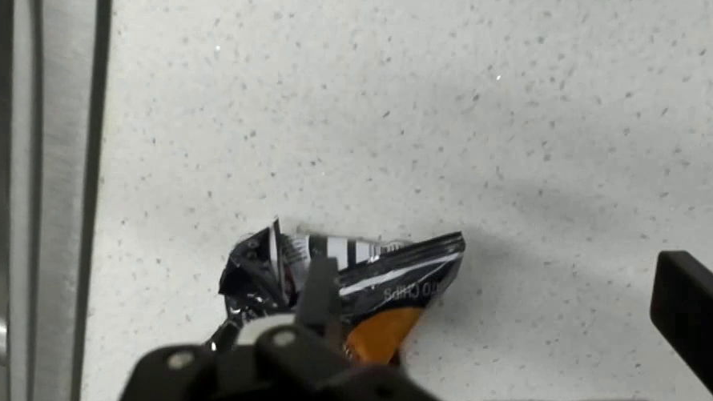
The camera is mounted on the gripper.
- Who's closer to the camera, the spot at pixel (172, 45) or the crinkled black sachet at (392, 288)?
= crinkled black sachet at (392, 288)
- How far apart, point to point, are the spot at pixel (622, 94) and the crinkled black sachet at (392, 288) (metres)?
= 0.124
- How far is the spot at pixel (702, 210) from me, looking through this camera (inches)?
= 9.8
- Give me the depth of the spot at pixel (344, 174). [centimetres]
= 27.7
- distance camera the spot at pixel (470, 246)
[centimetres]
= 27.8
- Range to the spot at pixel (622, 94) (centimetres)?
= 23.7
